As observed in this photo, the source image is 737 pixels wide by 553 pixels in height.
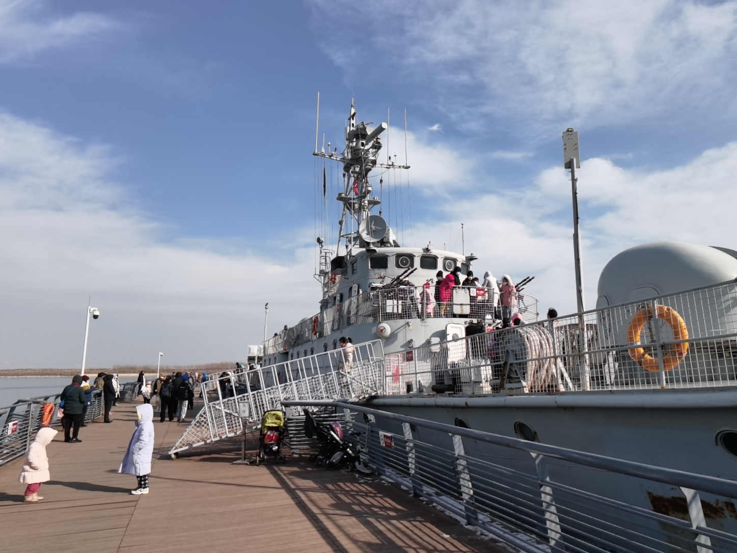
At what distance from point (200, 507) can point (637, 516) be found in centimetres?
529

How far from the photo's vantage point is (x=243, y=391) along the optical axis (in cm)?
2354

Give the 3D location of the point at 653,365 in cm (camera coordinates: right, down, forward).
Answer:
(326, 102, 582)

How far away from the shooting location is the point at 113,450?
12361 millimetres

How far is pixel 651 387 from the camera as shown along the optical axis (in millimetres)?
5639

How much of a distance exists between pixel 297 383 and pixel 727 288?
952 centimetres

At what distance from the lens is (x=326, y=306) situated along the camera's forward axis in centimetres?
2223

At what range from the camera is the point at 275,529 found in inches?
218

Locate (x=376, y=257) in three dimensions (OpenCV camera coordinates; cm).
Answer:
(30, -65, 1811)

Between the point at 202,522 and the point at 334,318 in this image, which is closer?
the point at 202,522

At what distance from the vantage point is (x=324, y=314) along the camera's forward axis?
19505mm

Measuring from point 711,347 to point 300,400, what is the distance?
720 cm

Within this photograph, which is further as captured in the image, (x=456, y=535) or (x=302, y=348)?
(x=302, y=348)

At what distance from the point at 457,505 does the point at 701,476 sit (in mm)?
3509

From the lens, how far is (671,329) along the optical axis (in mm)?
5784

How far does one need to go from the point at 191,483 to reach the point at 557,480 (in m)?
5.33

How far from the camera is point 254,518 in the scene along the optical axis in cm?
598

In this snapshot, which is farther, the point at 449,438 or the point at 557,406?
the point at 449,438

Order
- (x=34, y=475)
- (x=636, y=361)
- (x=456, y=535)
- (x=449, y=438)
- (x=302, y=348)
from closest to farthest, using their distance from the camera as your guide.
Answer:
(x=456, y=535)
(x=636, y=361)
(x=34, y=475)
(x=449, y=438)
(x=302, y=348)

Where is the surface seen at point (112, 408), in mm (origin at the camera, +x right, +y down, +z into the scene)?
(-12887, 6694, 28008)

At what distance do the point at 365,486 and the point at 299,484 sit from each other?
41.7 inches

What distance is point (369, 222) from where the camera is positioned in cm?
2162

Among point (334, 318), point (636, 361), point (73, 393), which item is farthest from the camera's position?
point (334, 318)
